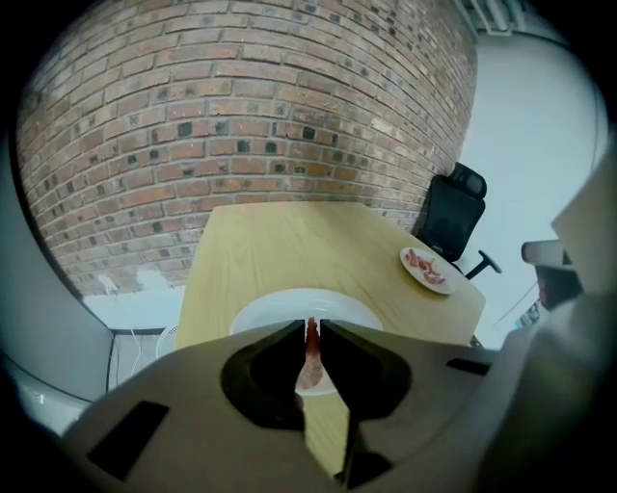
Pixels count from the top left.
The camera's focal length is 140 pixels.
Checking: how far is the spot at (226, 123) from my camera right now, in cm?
30.3 cm
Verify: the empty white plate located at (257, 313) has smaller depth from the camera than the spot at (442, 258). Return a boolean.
true
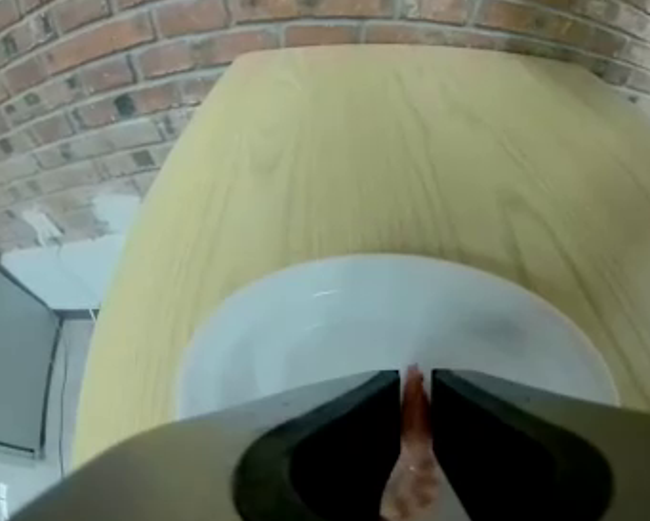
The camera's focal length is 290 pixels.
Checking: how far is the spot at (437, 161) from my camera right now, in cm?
19.3 cm
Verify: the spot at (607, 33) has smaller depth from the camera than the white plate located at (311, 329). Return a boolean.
false
